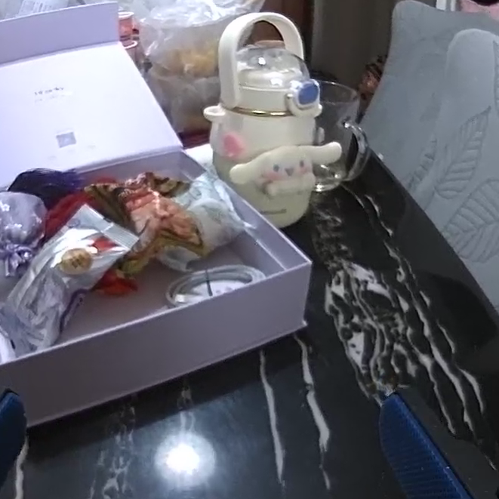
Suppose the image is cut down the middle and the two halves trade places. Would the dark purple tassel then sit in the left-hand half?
no

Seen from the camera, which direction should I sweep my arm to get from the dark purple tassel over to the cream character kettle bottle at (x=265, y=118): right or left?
right

